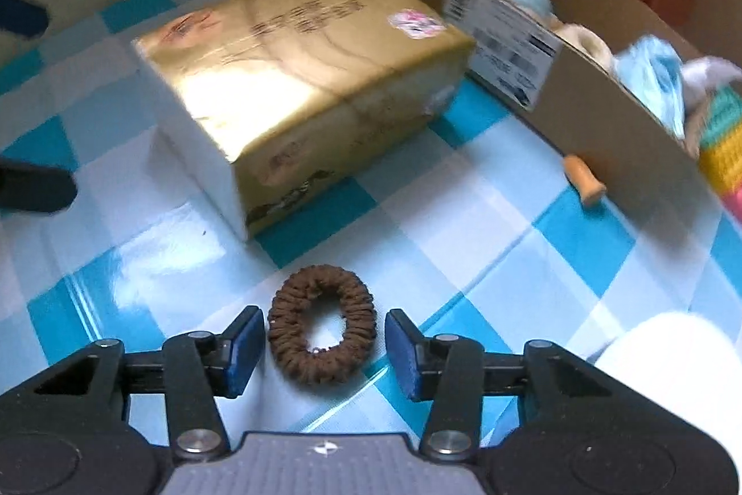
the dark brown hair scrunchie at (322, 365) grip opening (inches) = 1.5
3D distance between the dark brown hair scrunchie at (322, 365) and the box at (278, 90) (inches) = 4.0
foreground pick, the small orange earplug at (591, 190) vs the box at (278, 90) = box
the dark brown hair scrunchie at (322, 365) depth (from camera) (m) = 0.144
